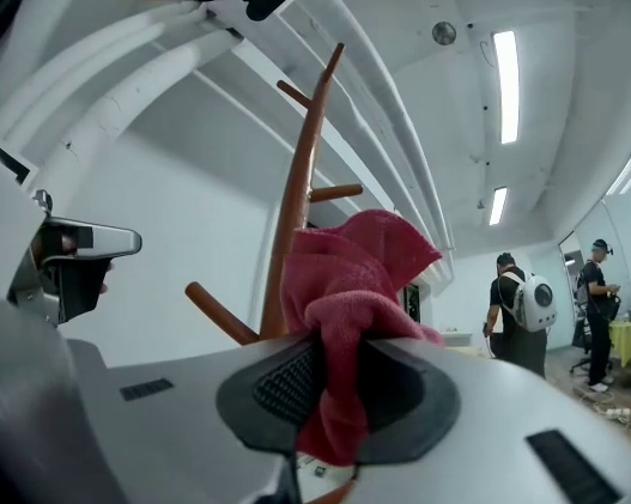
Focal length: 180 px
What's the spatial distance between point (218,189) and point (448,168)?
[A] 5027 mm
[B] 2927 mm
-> B
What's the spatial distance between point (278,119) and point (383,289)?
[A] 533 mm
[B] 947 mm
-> B
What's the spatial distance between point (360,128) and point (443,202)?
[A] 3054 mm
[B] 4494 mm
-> A
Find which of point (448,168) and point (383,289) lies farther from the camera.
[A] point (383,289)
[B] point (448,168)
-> B
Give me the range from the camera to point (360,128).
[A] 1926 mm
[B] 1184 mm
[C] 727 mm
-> C
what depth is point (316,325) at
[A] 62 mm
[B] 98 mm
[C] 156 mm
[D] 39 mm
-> B
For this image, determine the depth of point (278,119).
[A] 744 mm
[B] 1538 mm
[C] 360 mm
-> A
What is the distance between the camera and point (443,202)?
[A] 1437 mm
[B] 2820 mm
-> B
